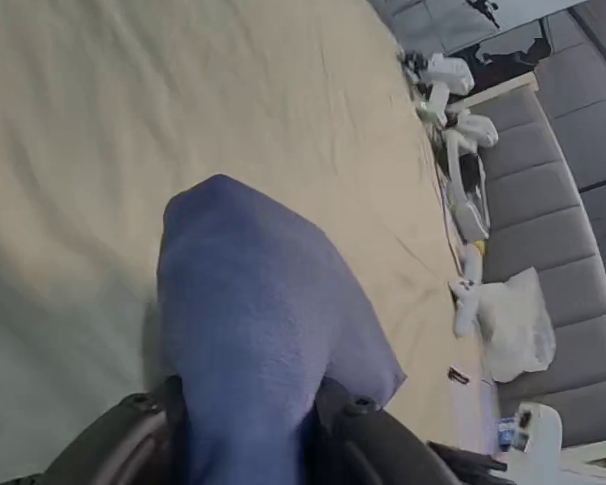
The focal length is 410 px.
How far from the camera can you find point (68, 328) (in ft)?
0.441

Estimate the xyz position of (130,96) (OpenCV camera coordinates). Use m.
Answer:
(-0.088, -0.075, 0.188)

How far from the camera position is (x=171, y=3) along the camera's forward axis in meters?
0.234

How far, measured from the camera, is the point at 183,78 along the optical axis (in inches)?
9.04

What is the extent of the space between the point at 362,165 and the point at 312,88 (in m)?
0.117

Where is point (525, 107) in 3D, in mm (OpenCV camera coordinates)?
(759, -436, 1202)

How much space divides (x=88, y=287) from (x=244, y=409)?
3.64 inches

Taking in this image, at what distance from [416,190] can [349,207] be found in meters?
0.340

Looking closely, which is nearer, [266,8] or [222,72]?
[222,72]

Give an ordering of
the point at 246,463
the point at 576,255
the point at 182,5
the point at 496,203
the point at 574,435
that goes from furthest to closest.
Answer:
the point at 496,203
the point at 576,255
the point at 574,435
the point at 182,5
the point at 246,463

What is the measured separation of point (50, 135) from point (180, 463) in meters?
0.136

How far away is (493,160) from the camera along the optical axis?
1.209 metres

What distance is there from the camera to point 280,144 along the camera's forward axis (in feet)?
1.035

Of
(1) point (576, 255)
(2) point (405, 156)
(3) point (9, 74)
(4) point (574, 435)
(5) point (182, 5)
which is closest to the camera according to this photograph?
(3) point (9, 74)

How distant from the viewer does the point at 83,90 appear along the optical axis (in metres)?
0.162

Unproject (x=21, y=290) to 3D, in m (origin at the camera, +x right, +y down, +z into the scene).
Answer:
(-0.099, 0.019, 0.122)

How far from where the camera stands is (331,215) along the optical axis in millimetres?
360

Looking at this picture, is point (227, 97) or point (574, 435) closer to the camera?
point (227, 97)

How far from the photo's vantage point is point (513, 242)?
1092mm

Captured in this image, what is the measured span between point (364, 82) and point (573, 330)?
33.05 inches

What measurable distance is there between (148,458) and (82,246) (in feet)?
0.337

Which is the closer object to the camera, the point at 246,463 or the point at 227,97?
the point at 246,463

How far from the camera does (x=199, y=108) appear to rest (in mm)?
237
